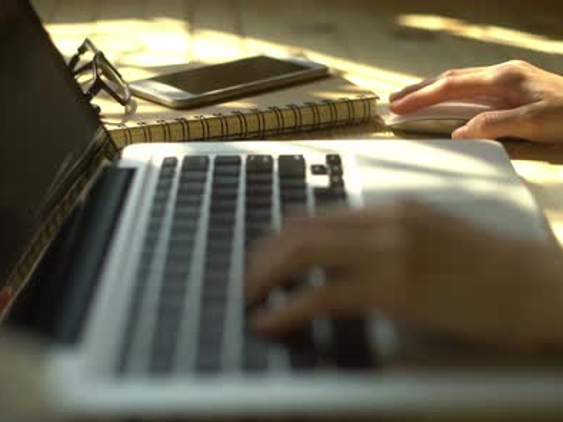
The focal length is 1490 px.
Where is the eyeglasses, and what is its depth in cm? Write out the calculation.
Position in the image: (99, 76)
Edges: (77, 50), (127, 105)
Size in pixels = √((127 − 77)² + (105 − 50)²) = 74 px
Actual size ≈ 6.3 cm
Depth = focal length × actual size / size in pixels = 1490 × 6.3 / 74 = 126.9 cm
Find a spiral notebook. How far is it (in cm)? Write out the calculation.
Position in the image: (243, 113)
Edges: (109, 128), (375, 102)
Size in pixels = √((375 − 109)² + (128 − 102)²) = 267 px
Actual size ≈ 22.0 cm
Depth = focal length × actual size / size in pixels = 1490 × 22.0 / 267 = 122.8 cm
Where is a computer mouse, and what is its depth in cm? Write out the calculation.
Position in the image: (440, 116)
Edges: (389, 126), (497, 103)
Size in pixels = √((497 − 389)² + (126 − 103)²) = 110 px
Actual size ≈ 9.2 cm
Depth = focal length × actual size / size in pixels = 1490 × 9.2 / 110 = 124.6 cm
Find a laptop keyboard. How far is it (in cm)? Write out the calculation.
Position in the image: (213, 269)
Edges: (202, 372), (256, 155)
Size in pixels = √((256 − 202)² + (372 − 155)²) = 224 px
Actual size ≈ 13.8 cm
Depth = focal length × actual size / size in pixels = 1490 × 13.8 / 224 = 91.8 cm
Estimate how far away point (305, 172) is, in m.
1.05
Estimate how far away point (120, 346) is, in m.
0.86
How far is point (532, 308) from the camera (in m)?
0.85
